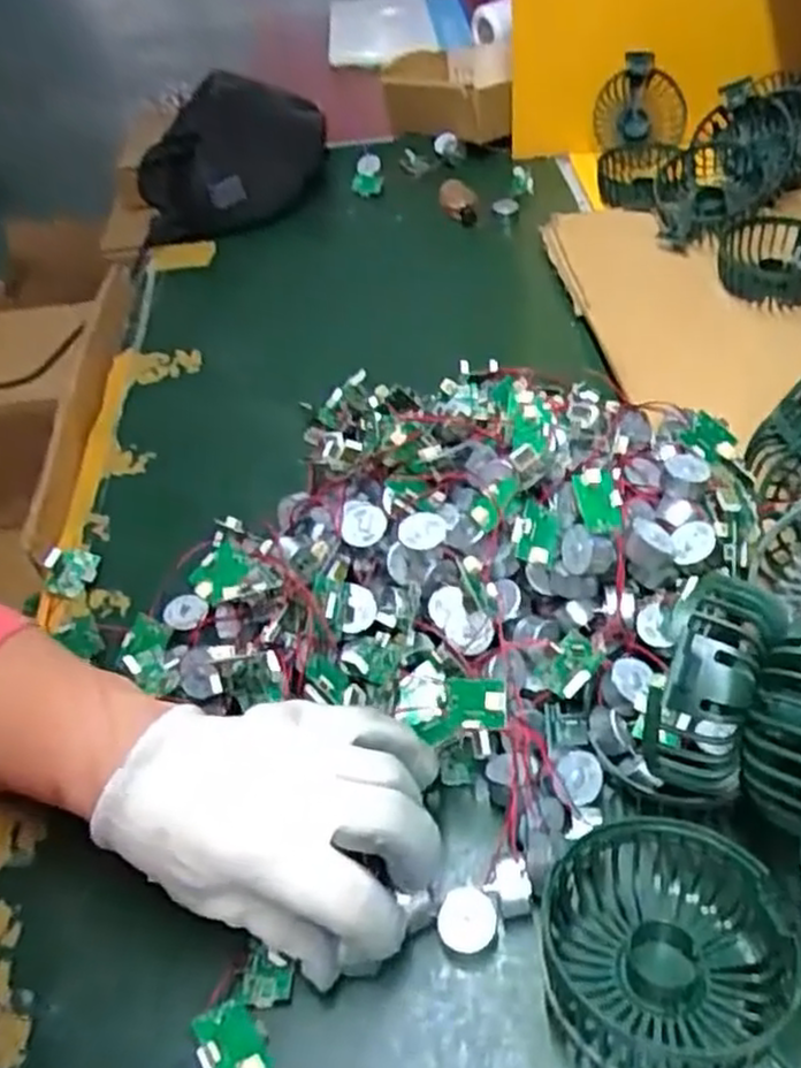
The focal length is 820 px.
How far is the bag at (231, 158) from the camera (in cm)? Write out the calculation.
Edges: (142, 157), (326, 157)
Actual size ≈ 18.0 cm
Apparent size = 326 − 142 = 184 px
Depth = focal length × actual size / apparent size = 820 × 18.0 / 184 = 80.2 cm
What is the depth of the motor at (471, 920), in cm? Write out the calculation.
Edges: (467, 884), (467, 955)
Actual size ≈ 2.8 cm
Apparent size = 955 − 884 = 71 px
Depth = focal length × actual size / apparent size = 820 × 2.8 / 71 = 32.3 cm
